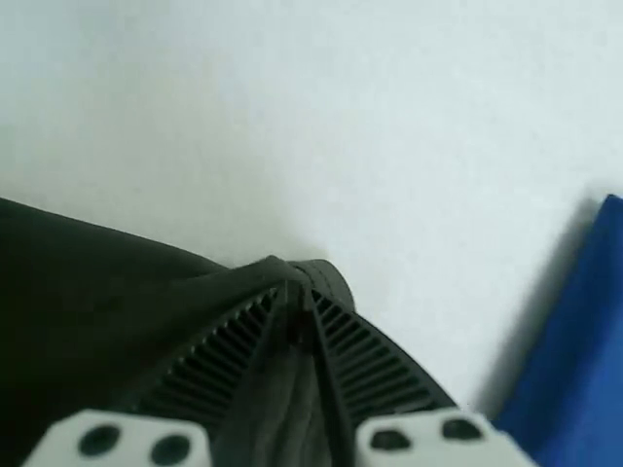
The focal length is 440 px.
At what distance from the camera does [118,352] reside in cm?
13.0

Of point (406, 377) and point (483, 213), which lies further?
point (483, 213)

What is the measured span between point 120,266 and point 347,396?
0.283ft

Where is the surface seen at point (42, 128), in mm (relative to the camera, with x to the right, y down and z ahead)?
(-90, -34, 142)

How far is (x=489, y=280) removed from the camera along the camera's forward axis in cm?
15.3

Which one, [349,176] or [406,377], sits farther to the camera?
[349,176]

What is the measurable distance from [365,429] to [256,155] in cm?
9.9

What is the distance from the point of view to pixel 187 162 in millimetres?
145

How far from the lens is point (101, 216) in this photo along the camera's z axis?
0.143m

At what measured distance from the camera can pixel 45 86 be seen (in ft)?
0.465

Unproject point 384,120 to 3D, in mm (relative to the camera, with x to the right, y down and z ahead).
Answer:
(22, -39, 151)

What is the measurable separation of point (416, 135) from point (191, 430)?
0.383 ft

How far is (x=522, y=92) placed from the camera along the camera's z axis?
15.5 cm

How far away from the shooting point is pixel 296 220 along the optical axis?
0.148 meters

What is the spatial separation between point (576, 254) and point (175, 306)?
13.6 cm

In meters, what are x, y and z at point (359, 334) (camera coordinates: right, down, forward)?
(0.009, 0.024, 0.106)

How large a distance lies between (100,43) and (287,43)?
0.061m

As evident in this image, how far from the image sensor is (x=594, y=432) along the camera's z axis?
0.131 m

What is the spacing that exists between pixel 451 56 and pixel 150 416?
0.464ft

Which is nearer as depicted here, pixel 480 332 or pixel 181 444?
pixel 181 444

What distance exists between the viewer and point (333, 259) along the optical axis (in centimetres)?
14.9
